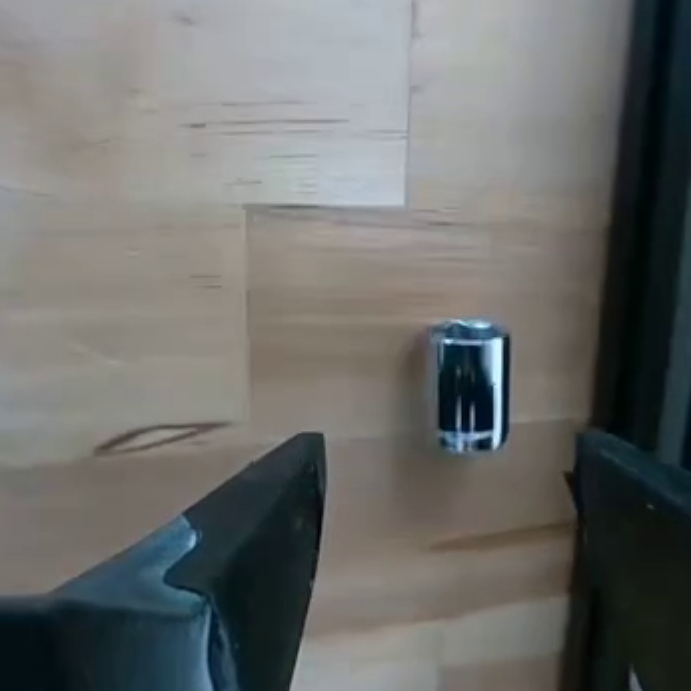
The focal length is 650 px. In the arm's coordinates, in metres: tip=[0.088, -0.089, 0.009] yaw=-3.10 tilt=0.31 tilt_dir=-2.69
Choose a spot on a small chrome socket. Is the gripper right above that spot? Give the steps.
Small chrome socket: pixel (470, 386)
Going straight down, the gripper lands at: (418, 420)
Offset right in the image: about 0.008 m
Offset up in the image: about 0.008 m
Image right, in the arm's axes = (cos(yaw), sin(yaw)) = (cos(-3.10), sin(-3.10)) = (-0.999, -0.042)
Image up, in the arm's axes = (-sin(yaw), cos(yaw)) = (0.042, -0.999)
Move = offset right * image right + offset up * image up = 0.008 * (-0.999, -0.042) + 0.008 * (0.042, -0.999) = (-0.008, -0.008) m
New position = tip + move = (0.088, -0.089) + (-0.008, -0.008) = (0.080, -0.097) m
Distance to move = sqrt((-0.008)^2 + (-0.008)^2) = 0.011 m
Lined up (within 0.02 m)? 0.011 < 0.02, so yes
